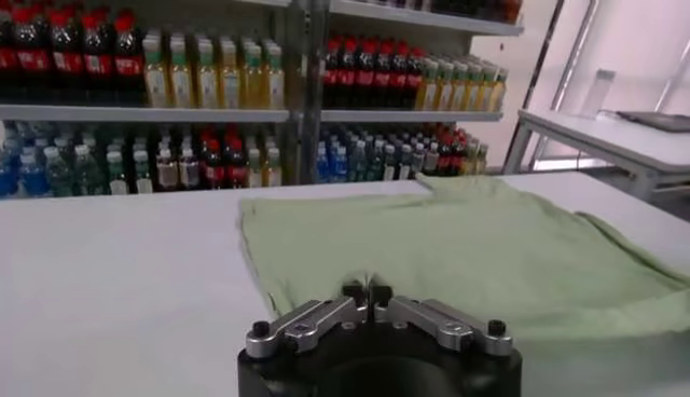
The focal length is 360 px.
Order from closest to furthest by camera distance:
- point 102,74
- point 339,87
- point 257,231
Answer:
point 257,231, point 102,74, point 339,87

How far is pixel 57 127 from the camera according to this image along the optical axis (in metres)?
1.171

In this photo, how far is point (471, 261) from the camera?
18.51 inches

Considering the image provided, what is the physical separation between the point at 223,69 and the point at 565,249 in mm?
1042

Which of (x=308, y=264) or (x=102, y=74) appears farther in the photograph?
(x=102, y=74)

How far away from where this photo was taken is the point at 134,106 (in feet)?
3.478

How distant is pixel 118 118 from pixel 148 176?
0.656 feet

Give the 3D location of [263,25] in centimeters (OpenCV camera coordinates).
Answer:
(-30.7, -67.2, 133.1)

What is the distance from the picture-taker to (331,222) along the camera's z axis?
0.514 metres

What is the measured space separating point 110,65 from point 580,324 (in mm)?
1217

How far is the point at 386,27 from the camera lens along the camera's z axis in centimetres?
153.2

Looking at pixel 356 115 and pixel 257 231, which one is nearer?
pixel 257 231

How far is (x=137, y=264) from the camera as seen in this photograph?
0.386 meters

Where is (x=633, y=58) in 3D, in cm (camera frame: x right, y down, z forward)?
(219.5, -110.6, 268.3)

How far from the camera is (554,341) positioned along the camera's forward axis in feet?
1.163

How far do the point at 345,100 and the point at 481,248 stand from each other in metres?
0.953

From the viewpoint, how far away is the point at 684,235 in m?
0.626

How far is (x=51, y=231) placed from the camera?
415mm

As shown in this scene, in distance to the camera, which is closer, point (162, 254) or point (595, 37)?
point (162, 254)

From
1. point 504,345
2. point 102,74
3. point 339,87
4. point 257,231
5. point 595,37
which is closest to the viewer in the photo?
point 504,345

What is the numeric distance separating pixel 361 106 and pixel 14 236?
113.2 cm

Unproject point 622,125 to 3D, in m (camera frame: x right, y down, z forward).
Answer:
(1.129, -0.319, 1.433)

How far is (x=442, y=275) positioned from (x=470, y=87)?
49.61 inches
